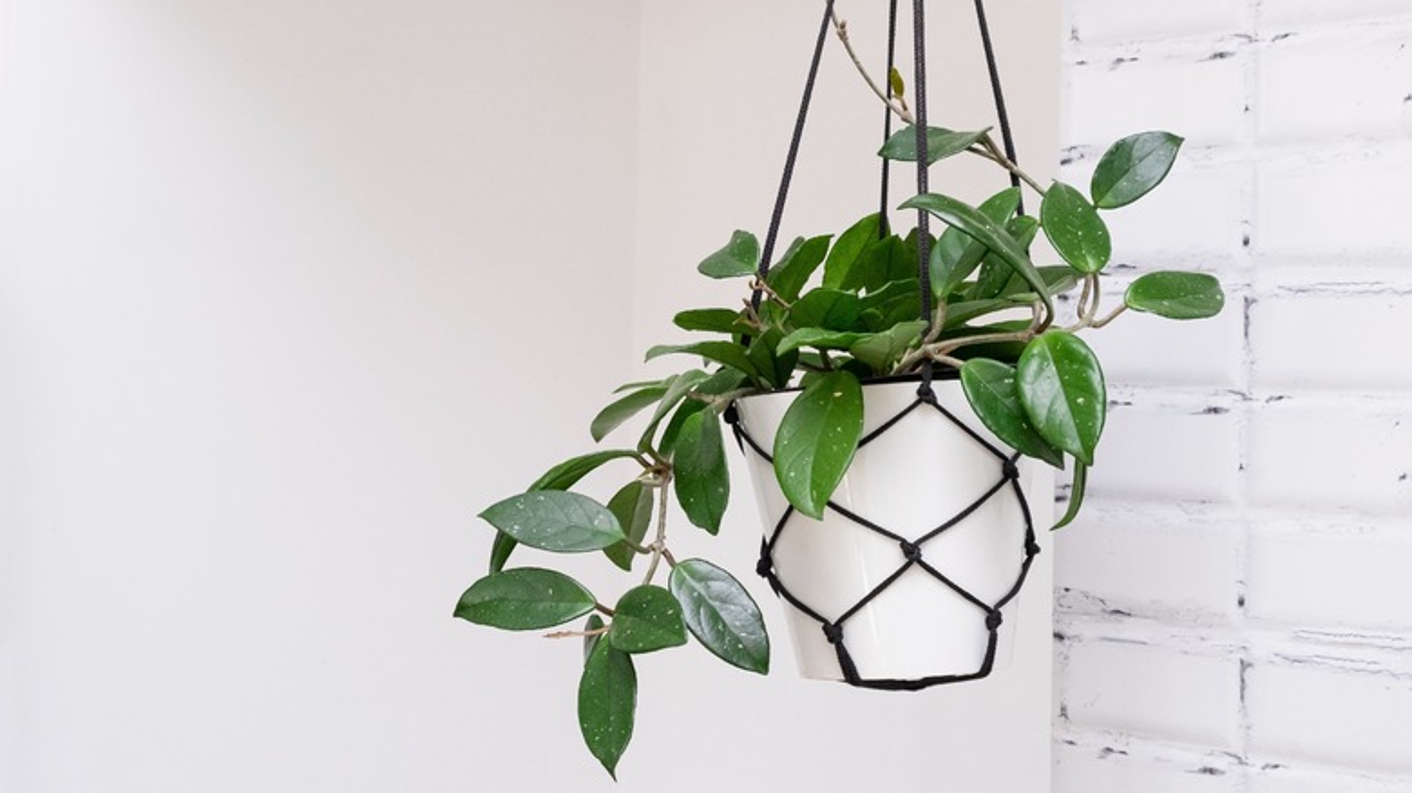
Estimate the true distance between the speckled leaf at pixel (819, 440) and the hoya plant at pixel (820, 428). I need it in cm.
Approximately 0.7 cm.
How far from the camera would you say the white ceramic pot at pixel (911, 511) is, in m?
Approximately 0.959 m.
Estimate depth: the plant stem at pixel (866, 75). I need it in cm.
Approximately 107.1 cm.
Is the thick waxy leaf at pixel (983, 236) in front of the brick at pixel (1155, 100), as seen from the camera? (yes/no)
Yes.
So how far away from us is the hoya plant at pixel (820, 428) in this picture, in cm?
Approximately 92.1 cm.
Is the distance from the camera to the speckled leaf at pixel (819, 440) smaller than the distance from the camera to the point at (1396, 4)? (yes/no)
Yes.
